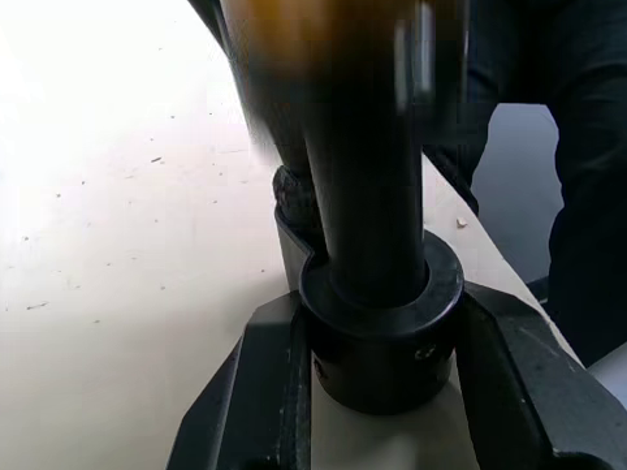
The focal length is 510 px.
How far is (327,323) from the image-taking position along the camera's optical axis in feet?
0.266

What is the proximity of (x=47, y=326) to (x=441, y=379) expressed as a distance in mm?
86

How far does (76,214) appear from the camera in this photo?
0.463 ft

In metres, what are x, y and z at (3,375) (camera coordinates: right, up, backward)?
(-0.065, -0.029, -0.108)

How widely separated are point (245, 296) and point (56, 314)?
43 millimetres

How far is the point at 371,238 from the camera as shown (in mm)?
73

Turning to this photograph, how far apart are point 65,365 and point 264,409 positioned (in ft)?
0.208

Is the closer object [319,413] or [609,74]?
[319,413]

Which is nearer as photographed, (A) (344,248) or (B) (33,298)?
(A) (344,248)

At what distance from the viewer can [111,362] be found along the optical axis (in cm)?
10.7

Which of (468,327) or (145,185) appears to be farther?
(145,185)

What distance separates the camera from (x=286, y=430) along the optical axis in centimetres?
6.2

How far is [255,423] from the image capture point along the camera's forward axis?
6.2cm

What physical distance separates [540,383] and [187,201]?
103 mm

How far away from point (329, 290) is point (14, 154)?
12.8 cm

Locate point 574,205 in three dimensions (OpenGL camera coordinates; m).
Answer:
(0.268, 0.031, -0.515)

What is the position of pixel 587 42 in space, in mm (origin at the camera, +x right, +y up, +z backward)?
(297, 209, -546)

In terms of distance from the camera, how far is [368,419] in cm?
9.5

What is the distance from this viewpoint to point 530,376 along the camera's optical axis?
64mm

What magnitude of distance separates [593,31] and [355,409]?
594 millimetres

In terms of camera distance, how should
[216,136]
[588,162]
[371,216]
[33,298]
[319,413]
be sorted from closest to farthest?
1. [371,216]
2. [319,413]
3. [33,298]
4. [216,136]
5. [588,162]

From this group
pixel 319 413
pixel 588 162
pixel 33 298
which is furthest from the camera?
pixel 588 162

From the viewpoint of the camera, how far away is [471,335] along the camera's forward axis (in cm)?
7.9
